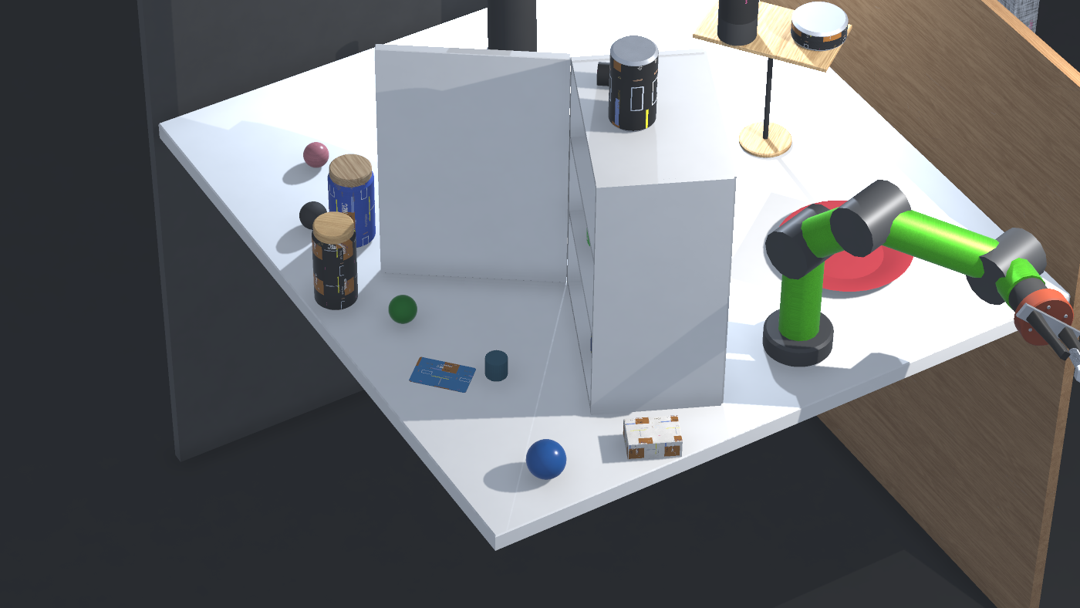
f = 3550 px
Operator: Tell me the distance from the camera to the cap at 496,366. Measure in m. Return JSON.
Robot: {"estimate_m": 5.09}
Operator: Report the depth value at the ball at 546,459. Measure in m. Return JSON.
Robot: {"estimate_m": 4.92}
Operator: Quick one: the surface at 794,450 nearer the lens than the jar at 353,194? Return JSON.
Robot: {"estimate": false}
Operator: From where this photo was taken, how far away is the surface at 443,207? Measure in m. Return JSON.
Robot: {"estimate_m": 5.19}
